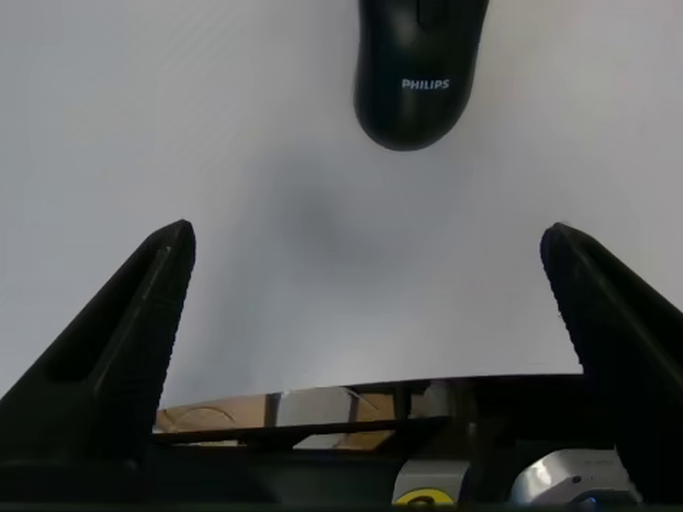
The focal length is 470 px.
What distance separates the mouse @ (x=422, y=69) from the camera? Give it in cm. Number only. 19.6
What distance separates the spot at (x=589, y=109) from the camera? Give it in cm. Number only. 24.5
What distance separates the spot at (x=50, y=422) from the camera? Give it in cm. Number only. 6.5
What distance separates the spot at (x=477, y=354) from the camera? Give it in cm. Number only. 31.2
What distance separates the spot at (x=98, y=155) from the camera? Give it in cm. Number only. 23.4
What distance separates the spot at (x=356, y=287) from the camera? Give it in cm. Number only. 28.1
